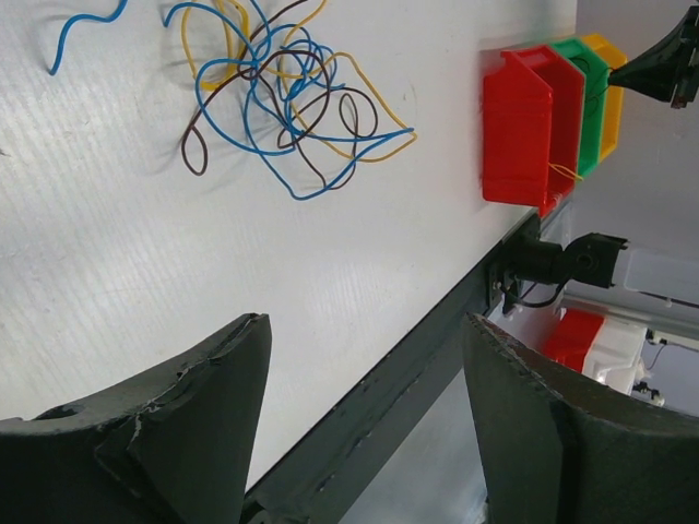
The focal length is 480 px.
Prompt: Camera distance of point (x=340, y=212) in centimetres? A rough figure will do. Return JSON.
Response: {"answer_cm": 38}

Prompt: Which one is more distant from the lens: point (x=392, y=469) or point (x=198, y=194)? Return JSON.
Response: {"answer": "point (x=392, y=469)"}

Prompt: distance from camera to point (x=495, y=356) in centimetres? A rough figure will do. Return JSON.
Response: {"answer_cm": 11}

